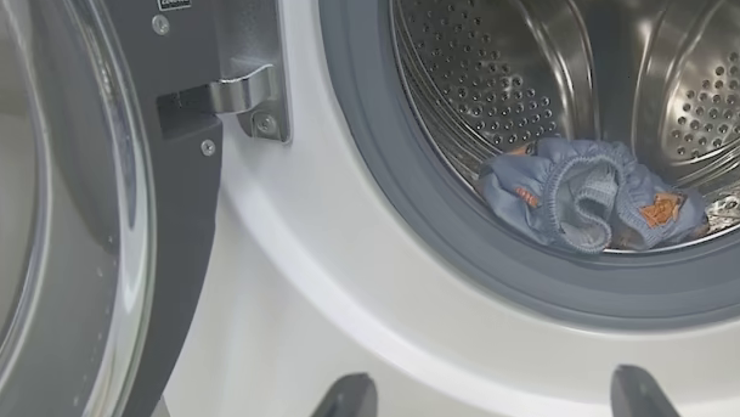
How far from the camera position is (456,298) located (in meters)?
0.358

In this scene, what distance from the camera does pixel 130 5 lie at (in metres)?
0.242

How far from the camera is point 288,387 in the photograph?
407 millimetres

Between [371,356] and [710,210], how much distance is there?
0.821 ft

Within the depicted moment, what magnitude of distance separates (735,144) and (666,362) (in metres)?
0.331

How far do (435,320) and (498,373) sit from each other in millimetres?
57

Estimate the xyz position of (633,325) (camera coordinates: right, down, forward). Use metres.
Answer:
(0.159, 0.070, 0.333)

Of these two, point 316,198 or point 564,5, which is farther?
point 564,5

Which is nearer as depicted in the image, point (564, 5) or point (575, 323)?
point (575, 323)

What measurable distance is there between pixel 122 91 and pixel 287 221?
0.134 m

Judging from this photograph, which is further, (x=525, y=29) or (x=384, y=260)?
(x=525, y=29)

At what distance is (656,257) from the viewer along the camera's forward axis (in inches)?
14.09

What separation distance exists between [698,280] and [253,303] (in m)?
0.267

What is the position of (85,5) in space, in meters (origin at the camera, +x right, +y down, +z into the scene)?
(-0.090, -0.065, 0.225)

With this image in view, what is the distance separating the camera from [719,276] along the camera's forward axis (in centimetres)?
31.2

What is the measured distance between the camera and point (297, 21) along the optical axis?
0.309 metres

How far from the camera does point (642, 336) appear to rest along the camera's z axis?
0.336 meters

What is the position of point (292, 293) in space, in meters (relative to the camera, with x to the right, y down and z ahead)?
(-0.044, 0.051, 0.364)

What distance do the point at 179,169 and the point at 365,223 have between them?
0.108 meters

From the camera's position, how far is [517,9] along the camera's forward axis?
54.9 centimetres

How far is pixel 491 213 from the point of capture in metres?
0.382
